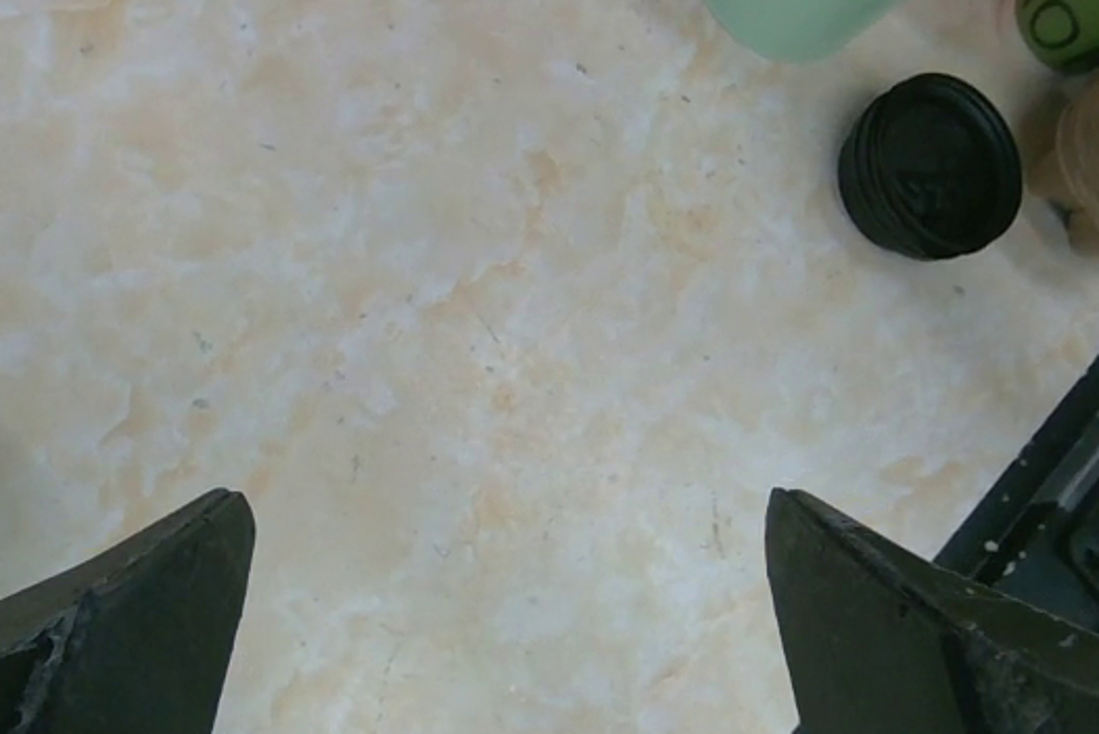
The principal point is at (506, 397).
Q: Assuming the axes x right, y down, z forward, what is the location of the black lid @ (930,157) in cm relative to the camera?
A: 22.0, -12.4, 46.4
